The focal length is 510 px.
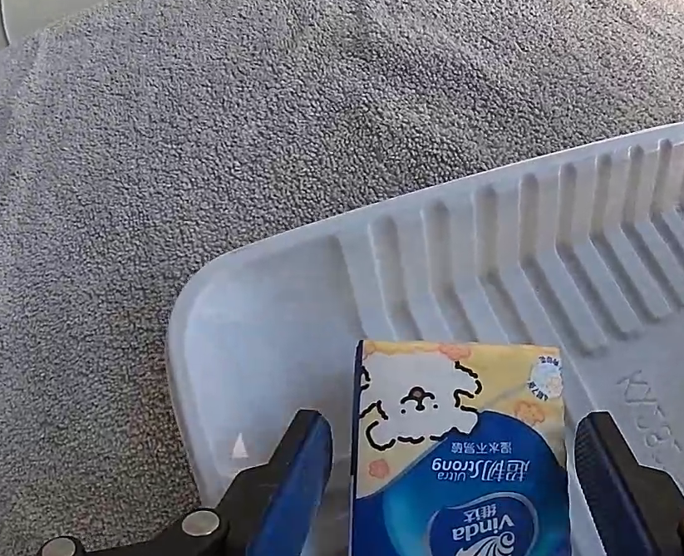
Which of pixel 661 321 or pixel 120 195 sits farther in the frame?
pixel 120 195

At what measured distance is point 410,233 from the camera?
0.142 meters

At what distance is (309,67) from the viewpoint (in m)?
0.212

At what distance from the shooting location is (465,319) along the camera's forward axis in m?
0.152

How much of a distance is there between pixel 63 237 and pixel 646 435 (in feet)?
0.715

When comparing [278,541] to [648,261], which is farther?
[648,261]

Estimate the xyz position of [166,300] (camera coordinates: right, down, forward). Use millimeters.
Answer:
(-59, 7, 165)

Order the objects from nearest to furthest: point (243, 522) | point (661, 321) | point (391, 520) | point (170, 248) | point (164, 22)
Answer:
point (243, 522) → point (391, 520) → point (661, 321) → point (170, 248) → point (164, 22)

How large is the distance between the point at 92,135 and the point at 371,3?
0.147 metres

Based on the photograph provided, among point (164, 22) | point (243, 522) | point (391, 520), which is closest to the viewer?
point (243, 522)

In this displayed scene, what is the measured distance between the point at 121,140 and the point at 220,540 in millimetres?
178

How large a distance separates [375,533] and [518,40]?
216mm

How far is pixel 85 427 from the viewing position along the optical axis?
147 millimetres

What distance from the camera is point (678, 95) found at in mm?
195

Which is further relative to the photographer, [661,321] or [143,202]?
[143,202]

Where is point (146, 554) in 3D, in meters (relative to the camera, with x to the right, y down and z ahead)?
(-0.037, 0.047, 0.077)

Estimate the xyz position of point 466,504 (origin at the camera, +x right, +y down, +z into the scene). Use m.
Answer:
(0.026, 0.050, 0.103)

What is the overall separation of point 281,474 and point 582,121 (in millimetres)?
178

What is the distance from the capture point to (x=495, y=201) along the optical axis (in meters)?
0.143

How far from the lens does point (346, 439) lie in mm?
139

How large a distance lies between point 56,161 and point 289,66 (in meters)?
0.113

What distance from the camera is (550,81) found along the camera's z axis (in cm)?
20.0

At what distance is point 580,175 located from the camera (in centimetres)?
14.4
